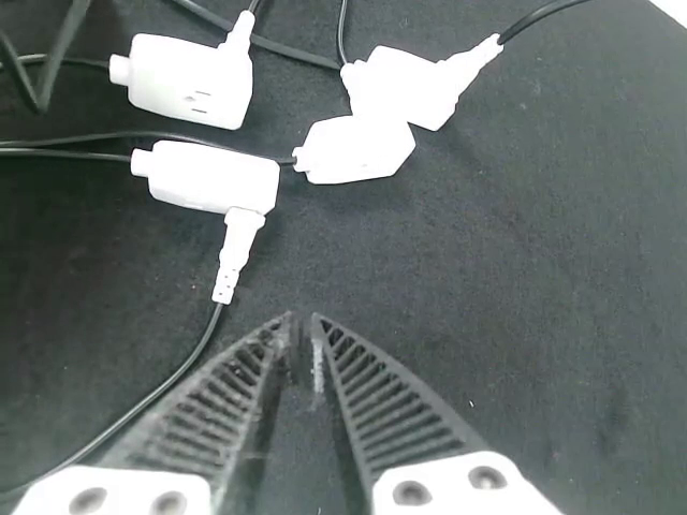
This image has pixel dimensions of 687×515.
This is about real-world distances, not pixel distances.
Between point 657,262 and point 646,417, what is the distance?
96mm

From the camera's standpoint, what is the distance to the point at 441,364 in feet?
0.752

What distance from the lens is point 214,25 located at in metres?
0.231

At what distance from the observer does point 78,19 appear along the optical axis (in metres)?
0.208

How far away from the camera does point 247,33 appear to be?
22.4 cm

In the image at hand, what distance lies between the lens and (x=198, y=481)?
75 mm

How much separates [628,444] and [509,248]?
12.1 centimetres

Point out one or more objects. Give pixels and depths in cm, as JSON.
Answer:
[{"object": "lowest socket", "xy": [209, 177], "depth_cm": 18.0}]

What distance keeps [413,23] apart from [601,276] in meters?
0.181

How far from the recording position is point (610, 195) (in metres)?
0.303

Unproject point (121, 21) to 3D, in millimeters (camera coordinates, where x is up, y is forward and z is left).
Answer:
(101, 215, 94)

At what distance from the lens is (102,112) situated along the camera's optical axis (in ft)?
0.661

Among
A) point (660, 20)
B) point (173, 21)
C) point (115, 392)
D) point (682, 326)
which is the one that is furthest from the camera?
point (660, 20)

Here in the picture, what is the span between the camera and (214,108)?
0.201m

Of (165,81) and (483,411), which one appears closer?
(165,81)

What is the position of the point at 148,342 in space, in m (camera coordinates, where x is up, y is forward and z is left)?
(-0.035, 0.185, 0.071)

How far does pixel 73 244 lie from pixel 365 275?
0.121 m

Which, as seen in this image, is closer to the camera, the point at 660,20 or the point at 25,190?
the point at 25,190
